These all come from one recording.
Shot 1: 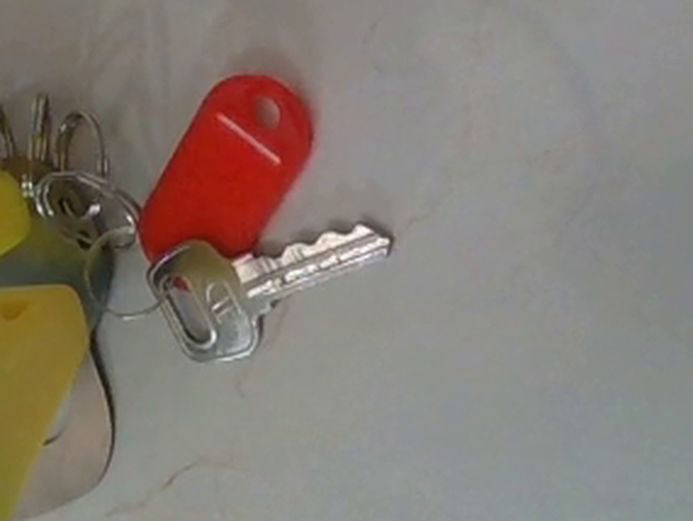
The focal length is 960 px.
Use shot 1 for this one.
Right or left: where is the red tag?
Left
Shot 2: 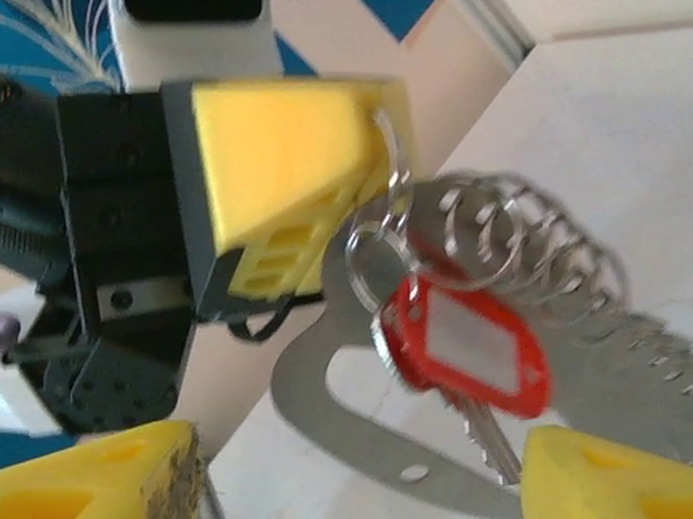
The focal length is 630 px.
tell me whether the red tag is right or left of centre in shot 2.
Right
